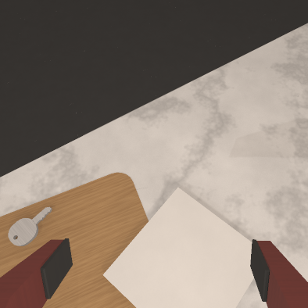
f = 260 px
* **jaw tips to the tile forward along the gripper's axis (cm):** 8
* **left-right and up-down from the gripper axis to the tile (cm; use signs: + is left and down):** (-1, 8)
